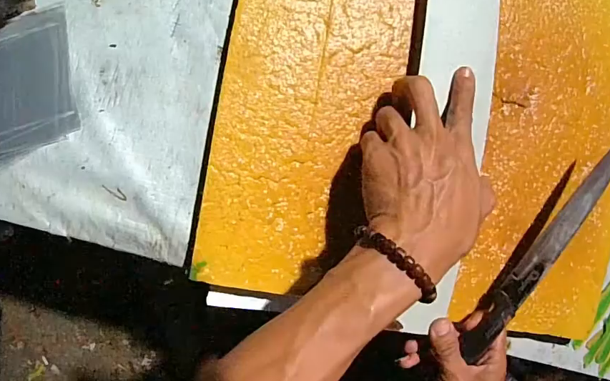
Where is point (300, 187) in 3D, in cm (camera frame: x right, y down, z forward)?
(-0.4, -0.2, 34.6)

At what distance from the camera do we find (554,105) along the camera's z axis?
0.38 metres

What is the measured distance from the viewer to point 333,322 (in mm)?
244

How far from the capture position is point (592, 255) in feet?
1.31

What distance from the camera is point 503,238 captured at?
380mm

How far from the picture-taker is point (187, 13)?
0.35m

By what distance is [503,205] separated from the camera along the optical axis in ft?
1.25

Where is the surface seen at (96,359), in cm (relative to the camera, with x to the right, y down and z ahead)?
(-52.3, 41.1, 95.6)

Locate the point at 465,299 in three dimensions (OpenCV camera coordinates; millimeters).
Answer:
(150, 95, 379)

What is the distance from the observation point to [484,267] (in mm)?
379

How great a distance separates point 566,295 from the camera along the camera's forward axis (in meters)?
0.39

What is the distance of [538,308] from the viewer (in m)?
0.39

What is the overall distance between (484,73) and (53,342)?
1.08 m

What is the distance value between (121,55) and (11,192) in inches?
5.95
